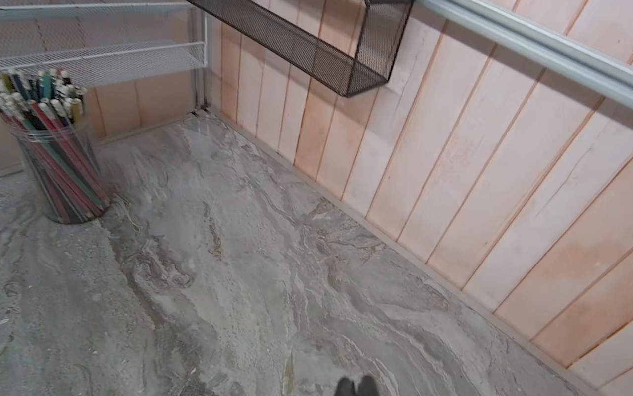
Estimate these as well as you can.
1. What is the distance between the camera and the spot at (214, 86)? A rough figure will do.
83 centimetres
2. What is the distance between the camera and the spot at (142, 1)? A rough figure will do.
64 centimetres
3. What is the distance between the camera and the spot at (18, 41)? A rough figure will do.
55 centimetres
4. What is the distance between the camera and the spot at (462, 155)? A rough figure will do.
51 centimetres
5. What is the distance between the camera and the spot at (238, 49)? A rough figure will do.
74 centimetres
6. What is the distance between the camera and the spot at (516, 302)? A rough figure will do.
53 centimetres
